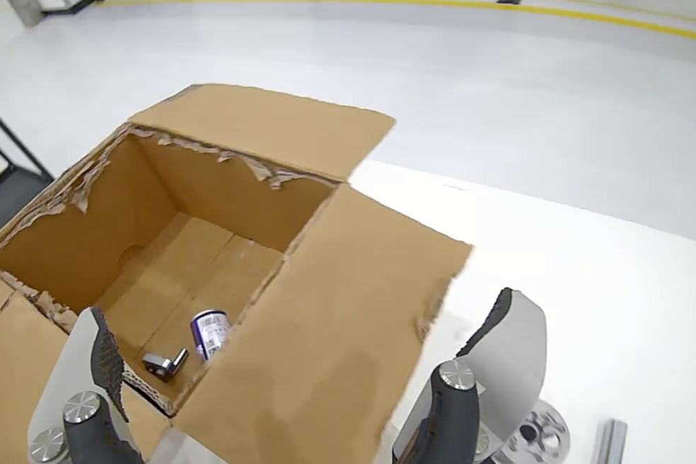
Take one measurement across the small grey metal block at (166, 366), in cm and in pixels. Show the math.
Real size ≈ 4.4 cm
Endpoints: (145, 369), (183, 364)
Size in pixels = √((183 - 145)² + (369 - 364)²) = 38 px
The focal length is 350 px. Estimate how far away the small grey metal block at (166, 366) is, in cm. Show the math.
Depth = focal length × real size / size in pixels = 350 × 4.4 / 38 = 40.5 cm
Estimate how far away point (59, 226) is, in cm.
39.2
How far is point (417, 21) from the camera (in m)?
2.05
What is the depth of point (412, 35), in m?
1.98
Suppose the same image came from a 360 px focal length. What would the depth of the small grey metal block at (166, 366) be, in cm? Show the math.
Depth = focal length × real size / size in pixels = 360 × 4.4 / 38 = 41.7 cm
